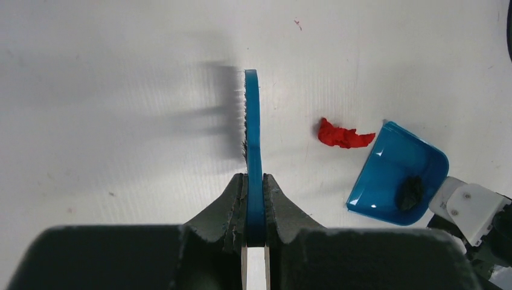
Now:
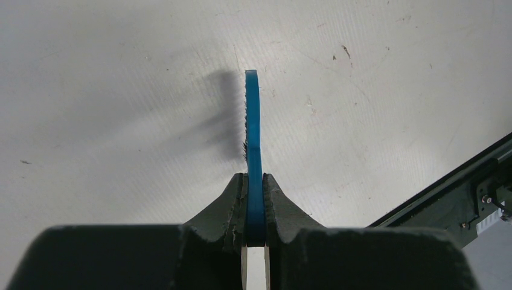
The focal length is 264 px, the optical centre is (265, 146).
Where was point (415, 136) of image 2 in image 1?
hidden
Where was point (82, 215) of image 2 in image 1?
hidden
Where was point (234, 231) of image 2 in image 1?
on the gripper
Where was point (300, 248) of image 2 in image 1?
on the gripper
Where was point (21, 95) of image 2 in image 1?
[138, 140]
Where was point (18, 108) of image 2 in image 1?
[130, 150]
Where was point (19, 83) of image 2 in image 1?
[141, 131]
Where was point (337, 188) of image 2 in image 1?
hidden
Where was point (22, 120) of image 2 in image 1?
[128, 160]
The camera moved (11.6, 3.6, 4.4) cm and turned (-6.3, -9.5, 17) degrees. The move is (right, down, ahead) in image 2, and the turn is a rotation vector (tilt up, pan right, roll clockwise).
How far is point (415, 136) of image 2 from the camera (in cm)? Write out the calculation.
In image 1: hidden, so can't triangulate
Depth ≈ 35.2 cm
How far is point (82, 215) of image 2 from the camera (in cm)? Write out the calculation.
In image 1: hidden, so can't triangulate
Depth ≈ 23.6 cm
